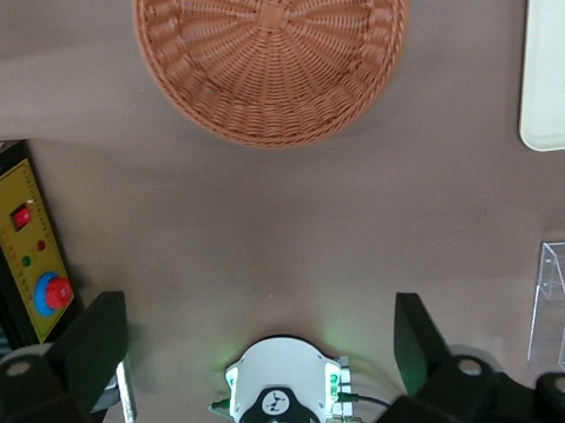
Input: The basket near [271, 6]: nearer than 200 mm to the end effector's fingertips? True or false?
Output: False.
